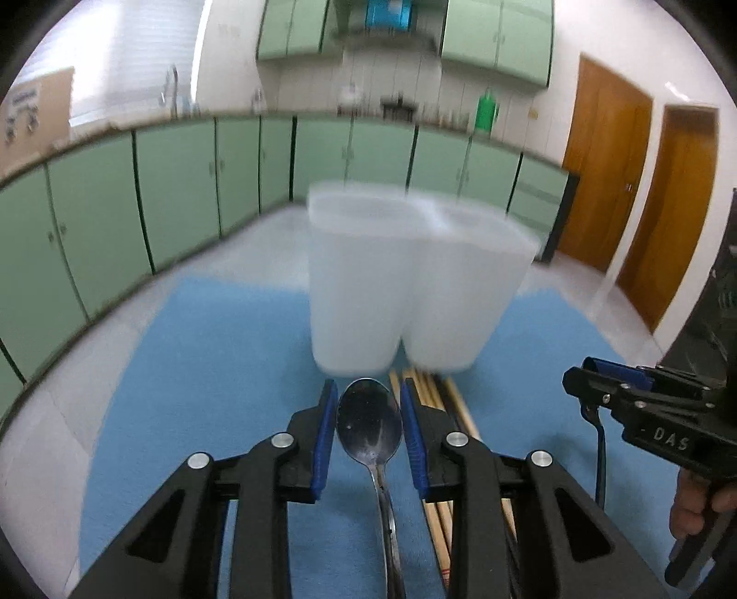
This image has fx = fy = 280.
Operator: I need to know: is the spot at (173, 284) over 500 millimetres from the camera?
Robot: Yes
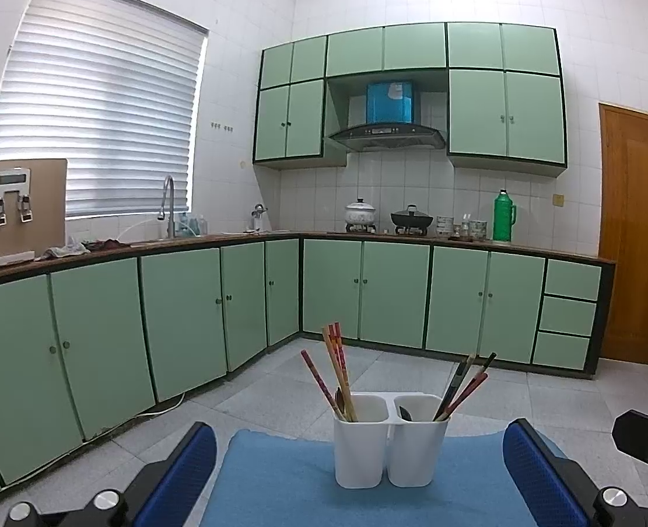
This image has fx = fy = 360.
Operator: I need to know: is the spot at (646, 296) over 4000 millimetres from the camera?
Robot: No
